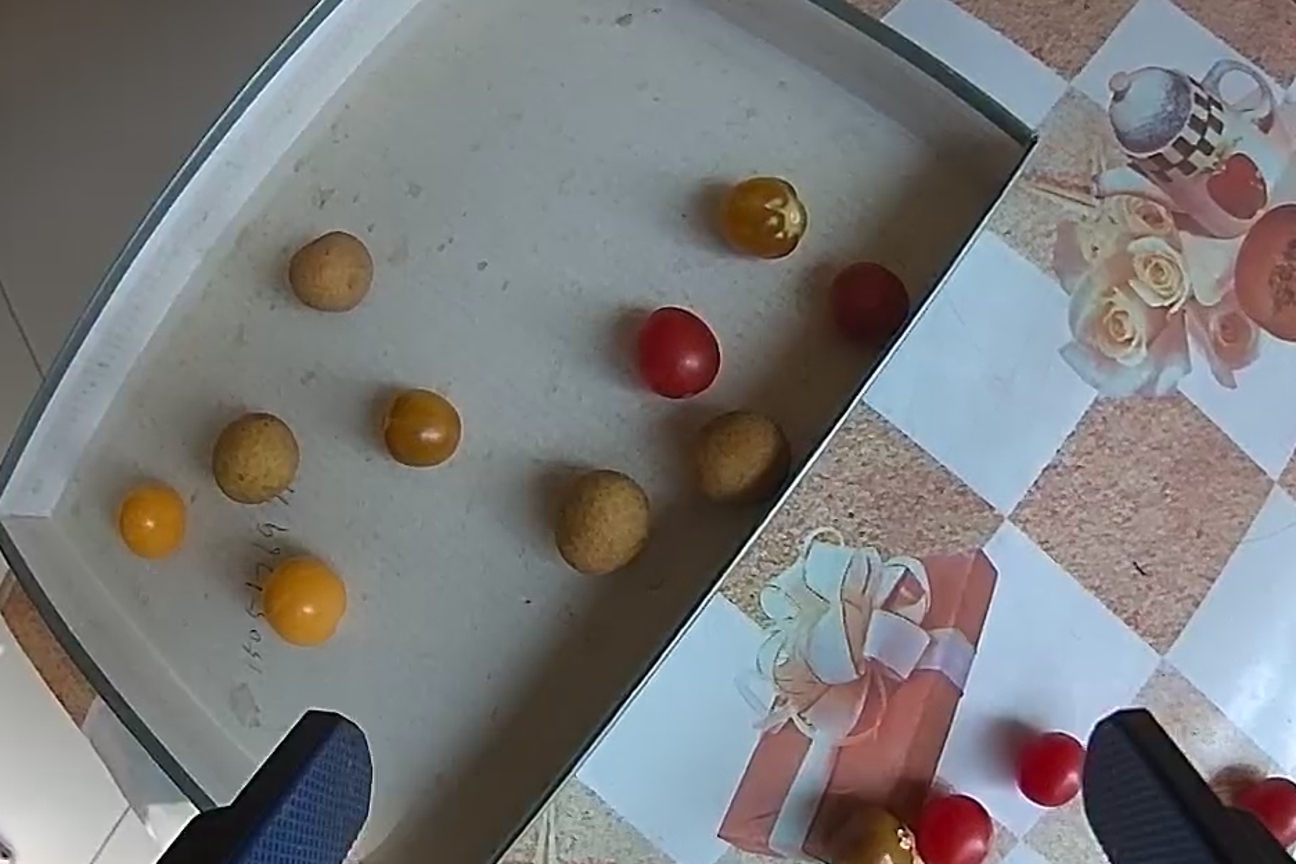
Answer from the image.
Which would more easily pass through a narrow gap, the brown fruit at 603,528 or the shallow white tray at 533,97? the brown fruit
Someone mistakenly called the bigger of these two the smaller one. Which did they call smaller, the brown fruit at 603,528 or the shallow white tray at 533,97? the shallow white tray
